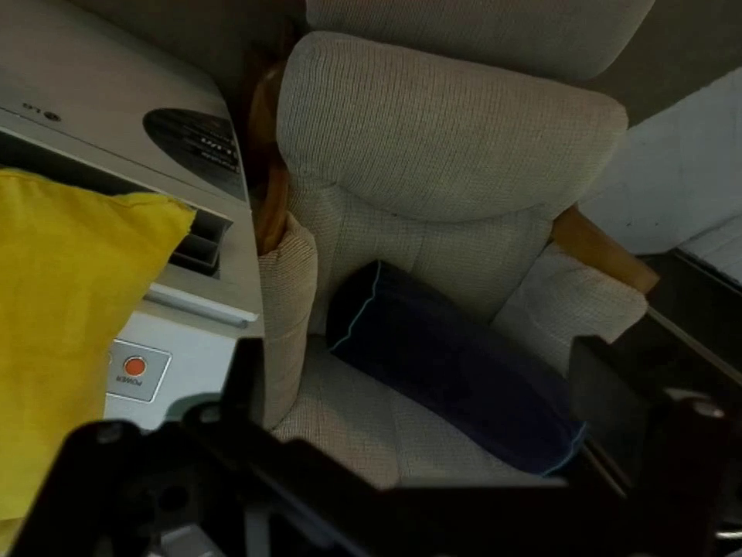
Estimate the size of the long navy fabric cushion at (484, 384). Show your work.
Physical span ≈ 46.9 cm
Edges: (336, 292), (579, 444)
Span in the image = √((579 − 336)² + (444 − 292)²) = 287 px
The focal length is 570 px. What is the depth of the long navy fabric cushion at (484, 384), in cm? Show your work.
Distance = focal length × physical span / span in the image = 570 × 46.9 / 287 = 93.1 cm
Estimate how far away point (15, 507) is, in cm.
33.8
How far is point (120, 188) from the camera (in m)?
0.49
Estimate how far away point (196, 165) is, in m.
0.60
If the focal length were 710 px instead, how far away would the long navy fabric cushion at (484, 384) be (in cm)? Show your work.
Distance = focal length × physical span / span in the image = 710 × 46.9 / 287 = 116.0 cm
